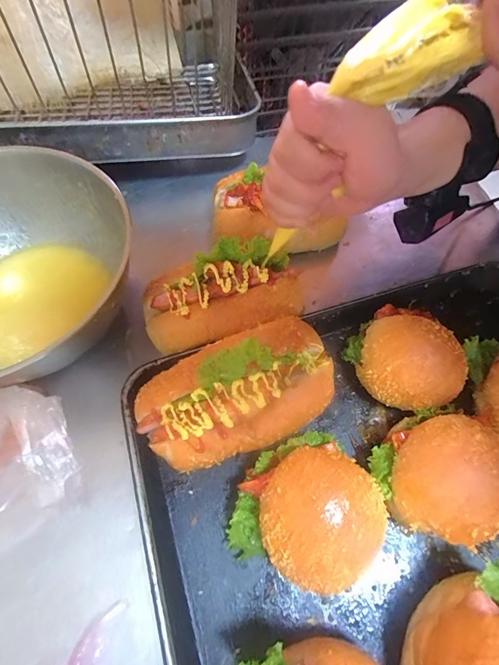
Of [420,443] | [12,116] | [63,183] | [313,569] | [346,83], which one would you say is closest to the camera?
[346,83]

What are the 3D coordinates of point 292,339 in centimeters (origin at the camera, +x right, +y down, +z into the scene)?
(3.3, 0.6, 24.6)

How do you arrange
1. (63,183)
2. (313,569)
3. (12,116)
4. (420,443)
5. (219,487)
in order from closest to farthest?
(313,569) → (420,443) → (219,487) → (63,183) → (12,116)

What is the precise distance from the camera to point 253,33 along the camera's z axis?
0.512 m

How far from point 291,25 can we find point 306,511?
70.3 cm

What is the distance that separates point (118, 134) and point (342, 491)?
0.393 m

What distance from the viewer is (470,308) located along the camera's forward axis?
33.8cm

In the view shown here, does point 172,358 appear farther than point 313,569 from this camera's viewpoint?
Yes

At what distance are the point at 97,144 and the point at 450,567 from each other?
1.652 feet

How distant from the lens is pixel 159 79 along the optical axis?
1.424 ft

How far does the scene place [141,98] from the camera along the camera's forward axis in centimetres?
44.0

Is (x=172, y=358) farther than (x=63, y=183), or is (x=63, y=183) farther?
(x=63, y=183)

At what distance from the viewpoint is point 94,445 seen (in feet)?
0.883

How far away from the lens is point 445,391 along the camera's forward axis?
257 mm

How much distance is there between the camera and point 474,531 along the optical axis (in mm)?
212

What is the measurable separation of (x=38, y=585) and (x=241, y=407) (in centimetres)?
19.1

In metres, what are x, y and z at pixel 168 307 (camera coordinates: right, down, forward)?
(-0.070, -0.021, 0.278)

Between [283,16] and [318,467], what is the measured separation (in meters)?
0.664

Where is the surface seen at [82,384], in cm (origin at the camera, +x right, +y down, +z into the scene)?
(-15.2, 4.8, 29.3)

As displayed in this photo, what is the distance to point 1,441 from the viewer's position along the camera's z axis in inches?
9.71

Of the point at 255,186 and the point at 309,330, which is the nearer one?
the point at 309,330

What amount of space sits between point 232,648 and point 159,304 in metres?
0.255

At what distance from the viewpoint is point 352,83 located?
0.173m
